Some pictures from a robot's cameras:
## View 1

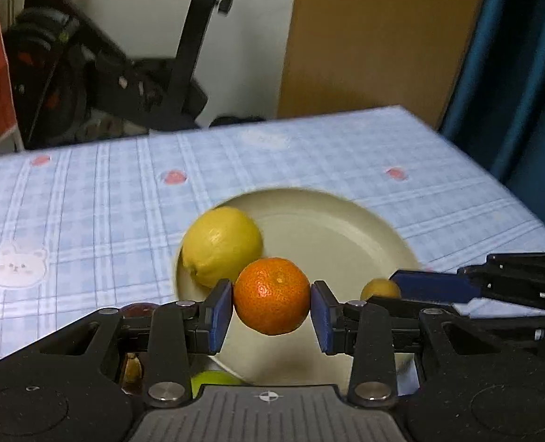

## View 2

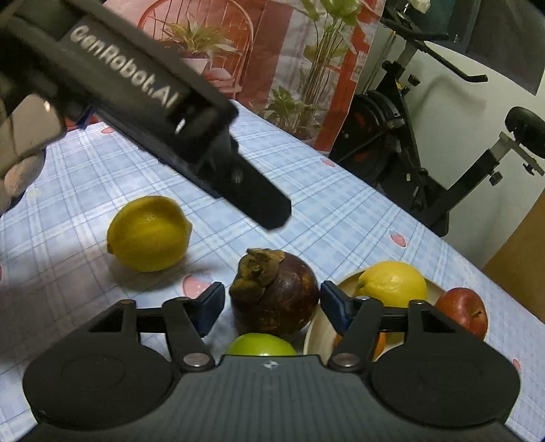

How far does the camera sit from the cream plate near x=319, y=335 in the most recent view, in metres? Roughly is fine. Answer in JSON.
{"answer_m": 0.16}
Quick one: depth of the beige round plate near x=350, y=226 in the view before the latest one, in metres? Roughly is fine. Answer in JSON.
{"answer_m": 0.31}
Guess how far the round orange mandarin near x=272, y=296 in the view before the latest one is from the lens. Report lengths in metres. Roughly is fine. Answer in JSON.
{"answer_m": 0.14}
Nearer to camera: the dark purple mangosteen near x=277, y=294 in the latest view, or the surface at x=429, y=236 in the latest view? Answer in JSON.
{"answer": "dark purple mangosteen near x=277, y=294 in the latest view"}
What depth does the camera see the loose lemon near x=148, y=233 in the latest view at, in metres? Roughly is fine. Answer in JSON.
{"answer_m": 0.14}
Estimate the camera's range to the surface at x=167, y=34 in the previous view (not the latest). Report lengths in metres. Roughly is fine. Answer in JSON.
{"answer_m": 1.07}
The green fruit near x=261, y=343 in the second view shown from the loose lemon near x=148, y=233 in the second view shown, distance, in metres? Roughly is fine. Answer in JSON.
{"answer_m": 0.09}
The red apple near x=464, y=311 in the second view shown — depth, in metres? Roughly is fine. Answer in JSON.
{"answer_m": 0.14}
